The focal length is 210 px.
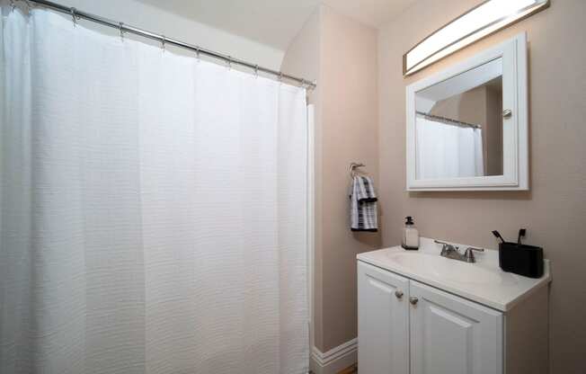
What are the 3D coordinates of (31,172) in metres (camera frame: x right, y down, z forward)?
(-0.95, -0.05, 0.74)

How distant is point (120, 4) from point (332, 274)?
80.2 inches

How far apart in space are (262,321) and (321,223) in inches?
24.9

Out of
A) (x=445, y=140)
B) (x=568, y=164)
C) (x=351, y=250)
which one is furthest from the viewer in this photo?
(x=351, y=250)

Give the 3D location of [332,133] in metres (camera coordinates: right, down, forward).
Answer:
(0.24, -0.33, 1.26)

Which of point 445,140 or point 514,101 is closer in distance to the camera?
point 514,101

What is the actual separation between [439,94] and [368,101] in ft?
1.36

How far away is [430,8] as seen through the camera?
46.1 inches

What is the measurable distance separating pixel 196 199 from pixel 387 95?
137cm

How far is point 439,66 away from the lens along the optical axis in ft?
3.76

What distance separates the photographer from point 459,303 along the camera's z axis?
0.68 metres

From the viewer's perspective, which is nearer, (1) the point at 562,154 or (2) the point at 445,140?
(1) the point at 562,154

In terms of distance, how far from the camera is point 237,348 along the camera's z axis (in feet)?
3.50

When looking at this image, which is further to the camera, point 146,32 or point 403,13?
point 403,13

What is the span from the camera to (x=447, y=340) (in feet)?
2.32

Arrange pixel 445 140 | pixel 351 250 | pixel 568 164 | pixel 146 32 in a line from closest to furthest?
pixel 568 164 < pixel 146 32 < pixel 445 140 < pixel 351 250

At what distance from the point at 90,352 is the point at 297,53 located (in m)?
1.95

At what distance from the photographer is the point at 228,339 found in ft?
3.45

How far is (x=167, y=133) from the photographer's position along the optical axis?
949 millimetres

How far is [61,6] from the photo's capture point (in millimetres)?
769

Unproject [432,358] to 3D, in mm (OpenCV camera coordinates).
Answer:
(512, 627, 751)

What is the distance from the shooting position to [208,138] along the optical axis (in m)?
1.03

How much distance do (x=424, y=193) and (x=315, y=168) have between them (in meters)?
0.67
